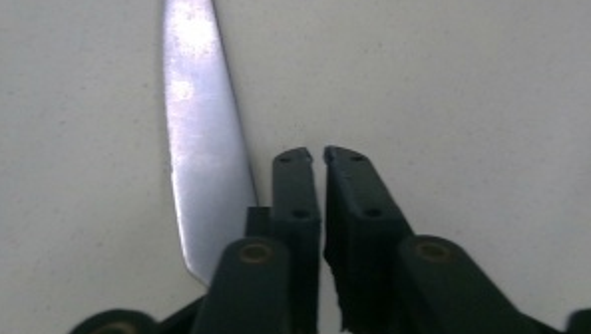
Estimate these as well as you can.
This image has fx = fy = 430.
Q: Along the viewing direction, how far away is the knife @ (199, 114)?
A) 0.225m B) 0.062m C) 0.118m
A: C
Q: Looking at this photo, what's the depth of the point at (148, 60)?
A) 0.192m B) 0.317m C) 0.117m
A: C
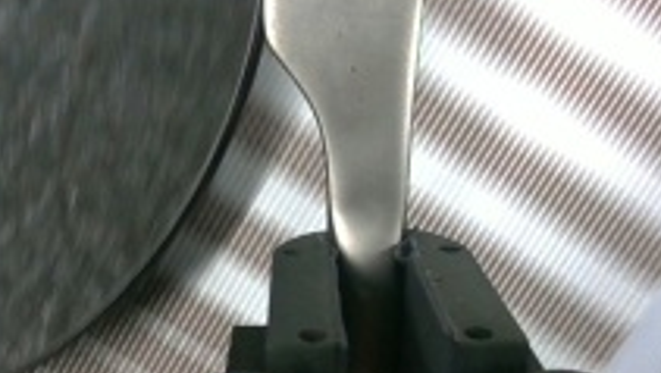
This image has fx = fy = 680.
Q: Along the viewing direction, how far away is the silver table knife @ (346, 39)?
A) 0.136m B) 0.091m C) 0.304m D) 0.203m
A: B
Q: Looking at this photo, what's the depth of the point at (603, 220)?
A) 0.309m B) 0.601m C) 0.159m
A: C
